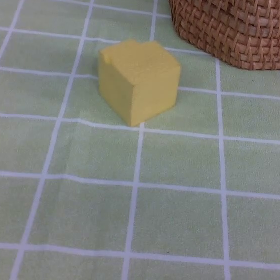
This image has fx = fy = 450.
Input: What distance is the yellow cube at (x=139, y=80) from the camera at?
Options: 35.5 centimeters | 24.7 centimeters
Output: 24.7 centimeters
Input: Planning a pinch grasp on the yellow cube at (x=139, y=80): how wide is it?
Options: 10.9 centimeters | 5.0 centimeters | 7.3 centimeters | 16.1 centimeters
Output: 5.0 centimeters
